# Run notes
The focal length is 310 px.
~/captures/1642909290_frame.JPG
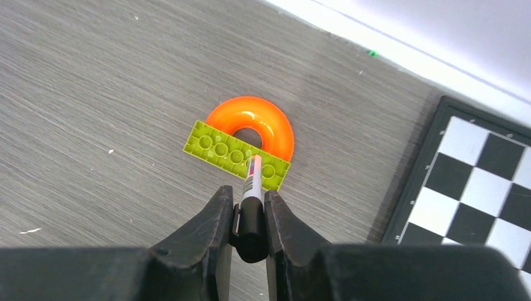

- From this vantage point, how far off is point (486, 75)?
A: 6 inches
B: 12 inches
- B
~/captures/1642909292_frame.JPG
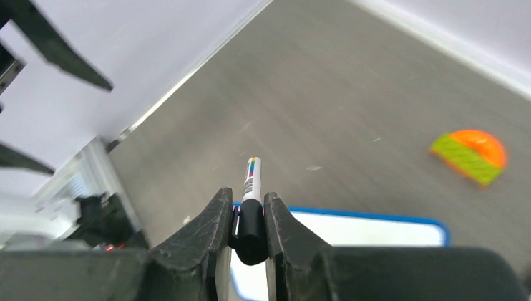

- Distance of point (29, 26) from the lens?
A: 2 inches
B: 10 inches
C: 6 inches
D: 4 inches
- B
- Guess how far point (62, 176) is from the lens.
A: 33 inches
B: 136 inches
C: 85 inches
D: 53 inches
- A
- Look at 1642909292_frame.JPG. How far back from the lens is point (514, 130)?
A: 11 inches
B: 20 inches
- B
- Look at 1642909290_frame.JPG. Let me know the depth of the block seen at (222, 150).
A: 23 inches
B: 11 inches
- B
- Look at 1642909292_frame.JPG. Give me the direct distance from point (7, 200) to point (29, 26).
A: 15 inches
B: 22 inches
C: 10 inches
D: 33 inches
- A
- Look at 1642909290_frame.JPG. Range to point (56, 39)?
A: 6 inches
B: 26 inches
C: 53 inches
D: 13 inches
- D
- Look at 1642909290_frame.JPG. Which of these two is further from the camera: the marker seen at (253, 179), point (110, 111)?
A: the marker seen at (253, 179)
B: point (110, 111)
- B
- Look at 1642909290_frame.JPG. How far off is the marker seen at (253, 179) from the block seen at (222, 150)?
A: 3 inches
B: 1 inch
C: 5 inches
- C
